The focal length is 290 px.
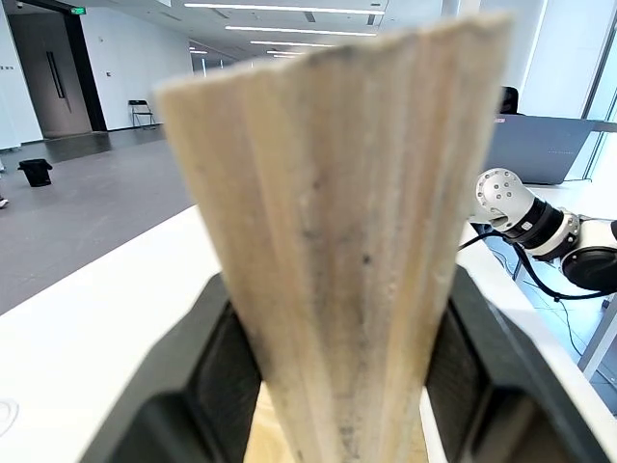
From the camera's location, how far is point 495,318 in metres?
0.061

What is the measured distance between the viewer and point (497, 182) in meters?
0.350

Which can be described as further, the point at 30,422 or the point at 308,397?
the point at 30,422

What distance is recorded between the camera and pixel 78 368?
0.296 m

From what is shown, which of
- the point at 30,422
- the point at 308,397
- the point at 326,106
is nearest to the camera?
the point at 326,106

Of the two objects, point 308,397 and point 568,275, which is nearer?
point 308,397

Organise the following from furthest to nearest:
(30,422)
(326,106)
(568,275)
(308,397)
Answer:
(568,275) → (30,422) → (308,397) → (326,106)

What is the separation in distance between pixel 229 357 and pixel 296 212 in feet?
0.112

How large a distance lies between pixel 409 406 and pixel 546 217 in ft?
1.208

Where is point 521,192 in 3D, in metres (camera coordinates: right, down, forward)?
(0.233, -0.064, 0.349)

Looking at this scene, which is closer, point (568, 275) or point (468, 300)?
point (468, 300)

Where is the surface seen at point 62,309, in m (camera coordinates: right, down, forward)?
(-0.332, 0.079, 0.367)

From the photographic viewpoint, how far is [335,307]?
60 mm

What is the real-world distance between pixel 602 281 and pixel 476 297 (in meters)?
0.376

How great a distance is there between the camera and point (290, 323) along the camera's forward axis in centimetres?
6.3

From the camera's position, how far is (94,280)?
0.423m

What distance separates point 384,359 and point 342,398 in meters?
0.016

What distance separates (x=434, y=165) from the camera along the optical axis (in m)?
0.052

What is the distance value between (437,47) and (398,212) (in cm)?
2.5

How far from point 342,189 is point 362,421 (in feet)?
0.197

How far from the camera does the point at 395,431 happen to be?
0.259 ft

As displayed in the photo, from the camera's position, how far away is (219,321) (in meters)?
0.060

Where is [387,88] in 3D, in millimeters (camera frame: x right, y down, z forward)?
(9, -24, 44)
